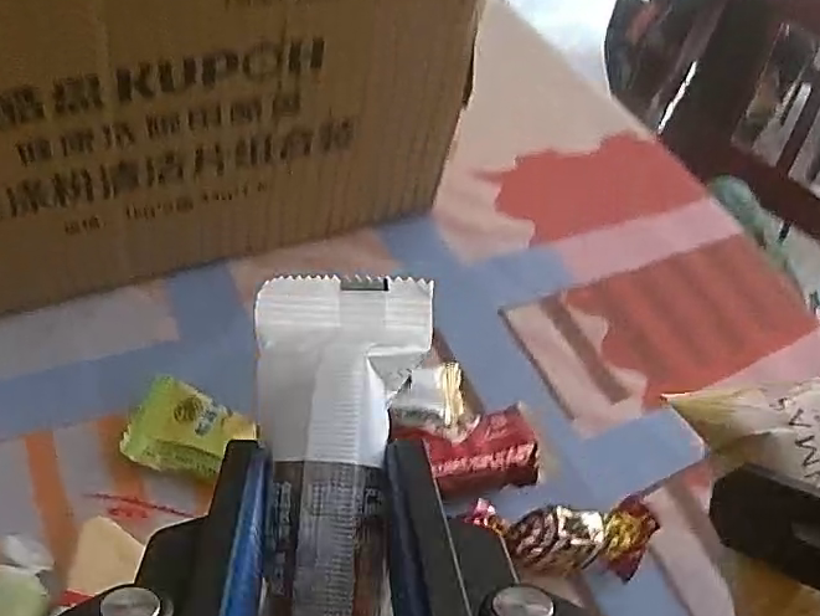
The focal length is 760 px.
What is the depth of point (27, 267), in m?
0.242
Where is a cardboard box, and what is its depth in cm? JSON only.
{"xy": [60, 44], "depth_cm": 18.8}
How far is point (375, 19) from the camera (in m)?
0.224
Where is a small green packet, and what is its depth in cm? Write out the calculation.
Position in the image: (178, 431)
Endpoints: (168, 471), (210, 398)
Size in the image = sqrt((210 - 168)^2 + (471 - 398)^2) = 84 px
Real size ≈ 2.6 cm
Distance from the camera = focal length * real size / size in the image = 760 * 2.6 / 84 = 23.5 cm
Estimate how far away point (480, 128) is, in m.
0.357
